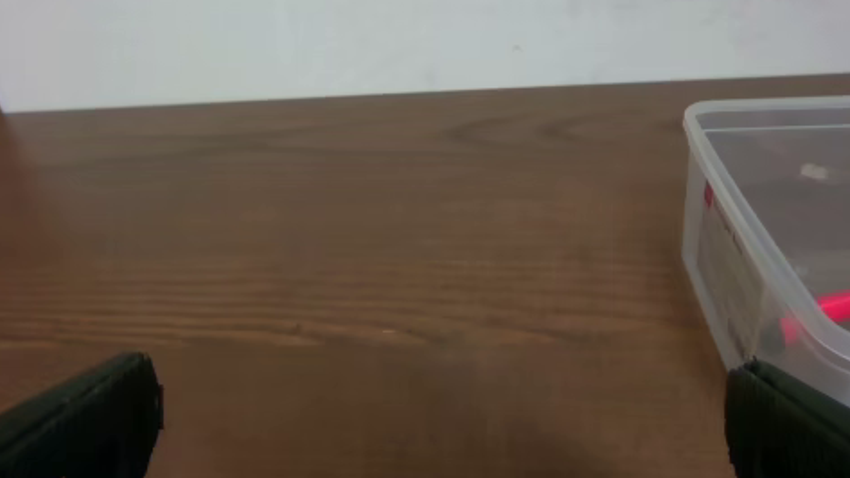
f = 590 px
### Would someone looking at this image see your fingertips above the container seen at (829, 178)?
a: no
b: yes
a: no

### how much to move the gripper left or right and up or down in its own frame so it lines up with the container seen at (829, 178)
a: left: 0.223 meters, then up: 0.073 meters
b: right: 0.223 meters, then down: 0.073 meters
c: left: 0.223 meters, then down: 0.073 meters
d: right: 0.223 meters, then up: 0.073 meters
b: right: 0.223 meters, then down: 0.073 meters

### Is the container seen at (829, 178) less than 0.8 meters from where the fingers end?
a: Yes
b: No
a: Yes

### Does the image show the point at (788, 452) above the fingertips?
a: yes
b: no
b: no

